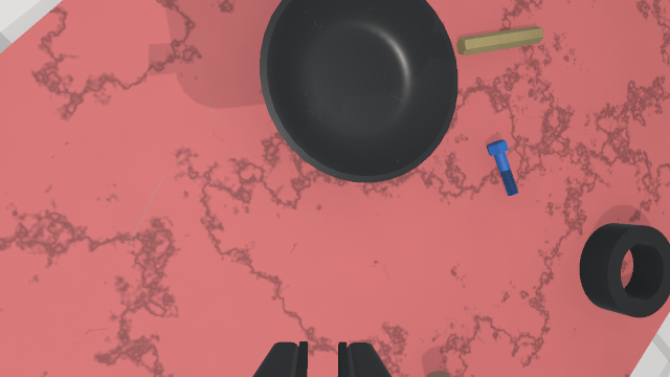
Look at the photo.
The depth of the surface at (265, 131) is 0.227 m.
The bowl near (359, 84) appears at a camera distance of 0.238 m.
The camera is separated from the bolt near (503, 164) by 0.262 m.
As far as I can tell, the surface at (39, 135) is 0.197 m from the camera.
The z-distance from the camera to the surface at (389, 151) is 0.238 m.
The estimated depth of the surface at (12, 322) from the camera is 0.194 m.
From the camera's viewpoint, the farther of the surface at (296, 169) and the surface at (490, 128) is the surface at (490, 128).
A straight line from the bolt near (503, 164) to the surface at (490, 128) would be 0.021 m long.
